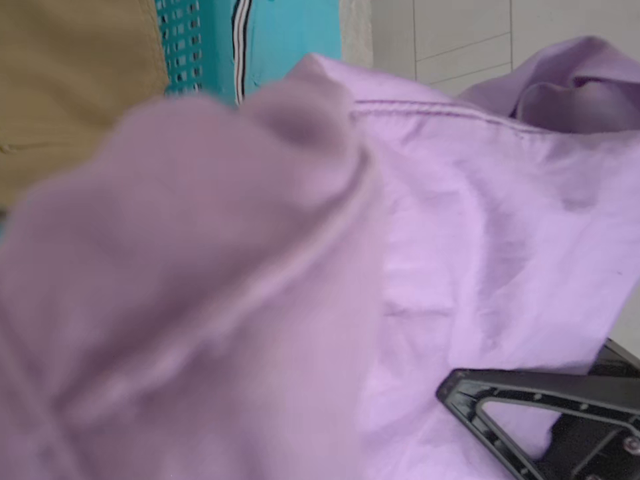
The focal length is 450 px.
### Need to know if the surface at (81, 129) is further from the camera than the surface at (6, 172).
Yes.

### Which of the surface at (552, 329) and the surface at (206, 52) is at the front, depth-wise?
The surface at (552, 329).

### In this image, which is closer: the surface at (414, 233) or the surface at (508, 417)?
The surface at (414, 233).

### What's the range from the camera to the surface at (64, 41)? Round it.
0.23 m.

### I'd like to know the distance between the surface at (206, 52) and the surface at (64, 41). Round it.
0.10 m.

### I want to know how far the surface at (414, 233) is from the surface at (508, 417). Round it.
0.11 m.

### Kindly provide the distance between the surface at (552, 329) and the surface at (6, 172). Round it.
0.26 m.

